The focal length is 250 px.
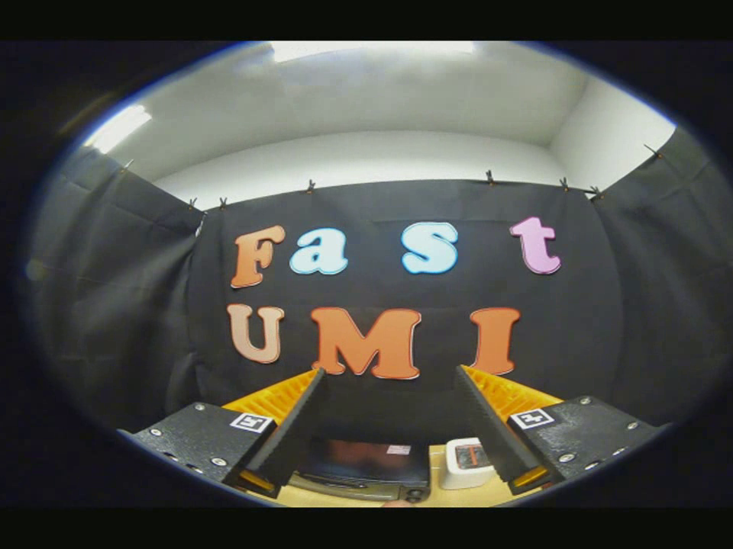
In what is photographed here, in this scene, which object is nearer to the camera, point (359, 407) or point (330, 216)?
point (359, 407)

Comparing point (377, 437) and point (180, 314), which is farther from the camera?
point (180, 314)

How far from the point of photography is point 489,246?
2.865 feet

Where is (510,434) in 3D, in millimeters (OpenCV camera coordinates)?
(52, 68, 62)

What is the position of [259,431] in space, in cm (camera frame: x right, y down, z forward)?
(-4.2, 6.5, 6.8)

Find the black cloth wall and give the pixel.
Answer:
[606,319]

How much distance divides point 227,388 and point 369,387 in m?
0.688

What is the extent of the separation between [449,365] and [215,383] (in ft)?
3.458

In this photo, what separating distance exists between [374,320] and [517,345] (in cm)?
52.9

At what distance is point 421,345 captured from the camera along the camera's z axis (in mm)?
797

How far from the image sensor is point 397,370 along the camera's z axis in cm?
78.0

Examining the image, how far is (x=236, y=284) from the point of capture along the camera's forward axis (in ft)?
3.416

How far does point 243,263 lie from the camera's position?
1.072 metres

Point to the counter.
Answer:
(434,496)

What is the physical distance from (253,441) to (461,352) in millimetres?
827

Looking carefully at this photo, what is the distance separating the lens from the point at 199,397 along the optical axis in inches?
35.59

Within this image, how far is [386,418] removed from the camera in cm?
73.1

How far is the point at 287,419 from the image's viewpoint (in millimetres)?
86
